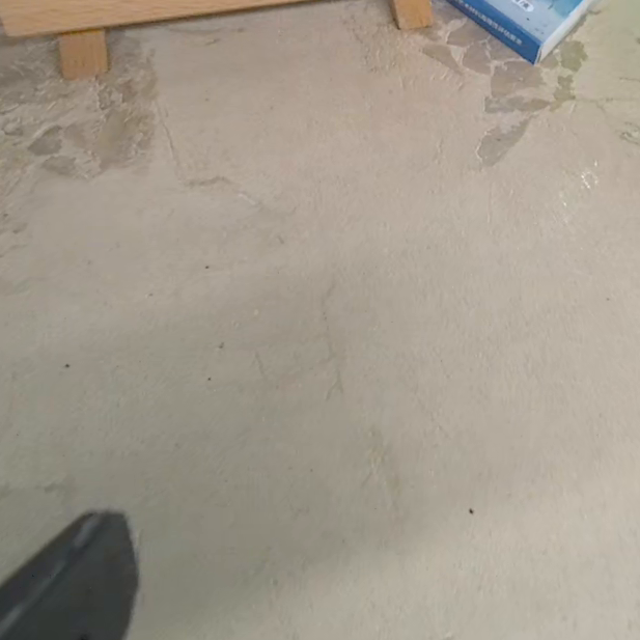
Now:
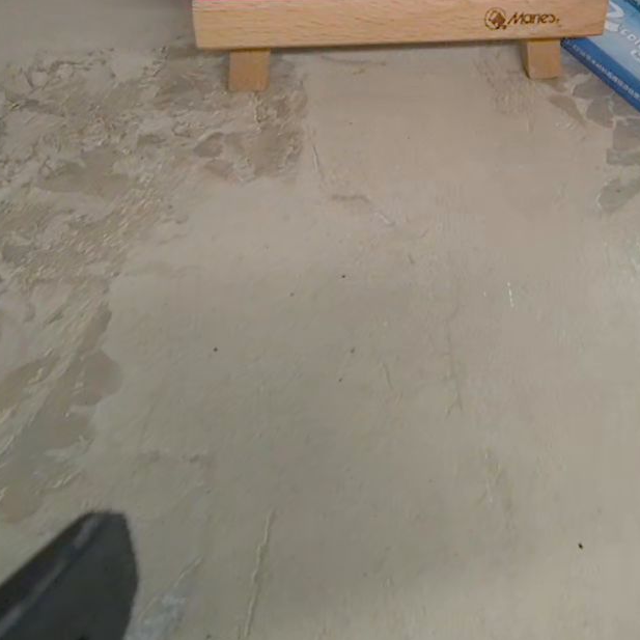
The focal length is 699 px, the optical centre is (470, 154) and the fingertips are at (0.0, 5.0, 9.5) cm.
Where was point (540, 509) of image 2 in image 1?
[428, 480]
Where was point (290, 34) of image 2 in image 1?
[117, 11]
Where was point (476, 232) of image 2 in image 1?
[350, 202]
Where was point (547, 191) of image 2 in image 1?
[423, 148]
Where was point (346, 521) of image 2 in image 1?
[223, 526]
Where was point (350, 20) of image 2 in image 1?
out of view
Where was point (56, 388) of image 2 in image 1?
out of view
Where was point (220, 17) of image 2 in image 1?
out of view
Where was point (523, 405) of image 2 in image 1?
[406, 376]
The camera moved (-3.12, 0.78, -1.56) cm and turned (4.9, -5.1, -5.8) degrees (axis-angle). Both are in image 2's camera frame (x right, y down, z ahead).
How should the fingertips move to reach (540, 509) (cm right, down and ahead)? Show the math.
In image 1: (428, 480)
Lens distortion: small
With the camera's turn undone = (428, 480) rotated by (-4.9, 5.1, 5.8) degrees = (453, 551)
Shift in x = 453 - 540 = -87 px
Pixels from centre = 453 - 470 = -17 px
Depth = (focal length × move right - pixels from centre × move ahead) / shift = (699 × (-3.12) - (-17) × (-1.56)) / (-87) = (-2180.88 - 26.52) / (-87) = -2207.4 / (-87) = 25.4 cm
Right of the camera ≈ 2.6 cm
Down from the camera ≈ 12.1 cm
From the fingertips = (right, down, depth) - fingertips = (2.6, 12.1, 25.4) - (0.0, 5.0, 9.5) = (2.6, 7.1, 15.9) cm
Is that point where the fingertips would close? no
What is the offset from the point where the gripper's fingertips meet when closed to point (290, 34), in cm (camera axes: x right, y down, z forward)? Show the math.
In image 1: (117, 11)
Lens distortion: small
With the camera's turn undone = (117, 11) rotated by (-4.9, 5.1, 5.8) degrees = (209, 47)
Shift in x = 209 - 290 = -81 px
Pixels from centre = 209 - 470 = -261 px
Depth = (focal length × move right - pixels from centre × move ahead) / shift = (699 × (-3.12) - (-261) × (-1.56)) / (-81) = (-2180.88 - 407.16) / (-81) = -2588.04 / (-81) = 32.0 cm
Right of the camera ≈ -8.2 cm
Down from the camera ≈ -5.1 cm
From the fingertips = (right, down, depth) - fingertips = (-8.2, -5.1, 32.0) - (0.0, 5.0, 9.5) = (-8.2, -10.1, 22.5) cm
Is that point where the fingertips would close? no
